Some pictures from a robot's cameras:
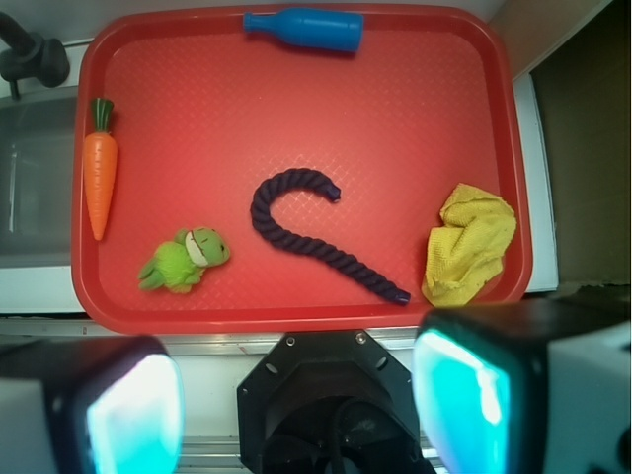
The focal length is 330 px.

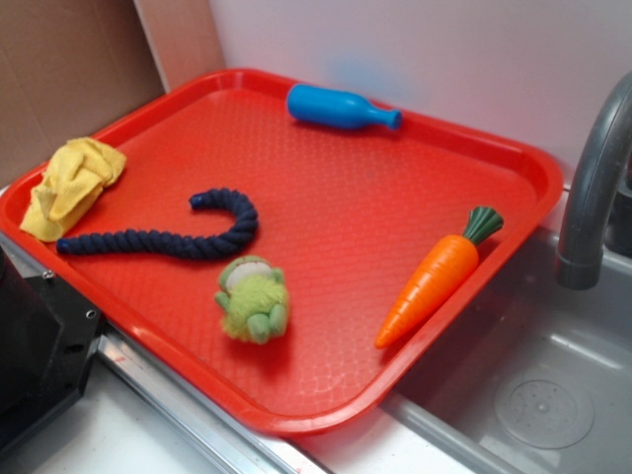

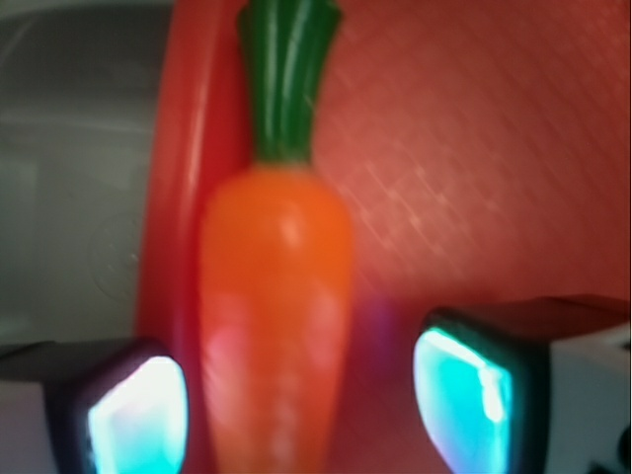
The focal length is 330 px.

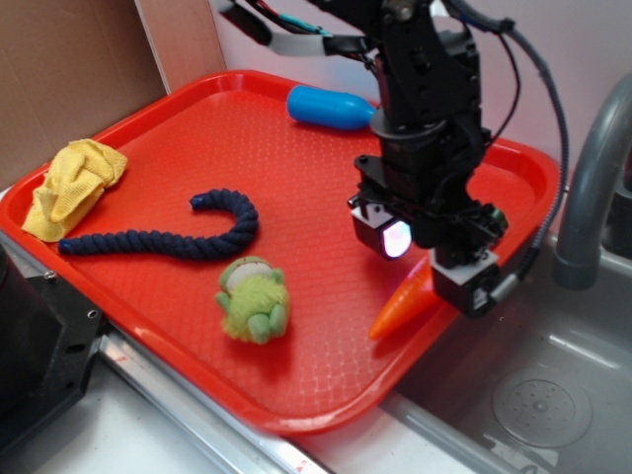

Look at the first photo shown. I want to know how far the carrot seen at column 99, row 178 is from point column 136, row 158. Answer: 3.8 cm
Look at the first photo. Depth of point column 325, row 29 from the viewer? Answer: 29.2 cm
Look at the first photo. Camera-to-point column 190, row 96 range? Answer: 31.1 cm
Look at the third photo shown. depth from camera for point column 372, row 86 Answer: 9.3 cm
